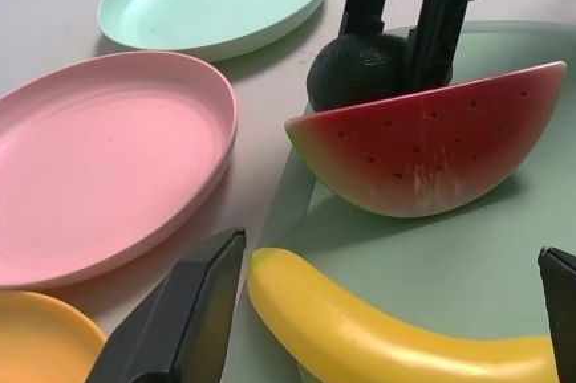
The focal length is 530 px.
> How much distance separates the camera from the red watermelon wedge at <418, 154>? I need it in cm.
Somewhere near 24.9 cm.
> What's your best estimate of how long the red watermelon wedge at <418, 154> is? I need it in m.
About 0.112 m.
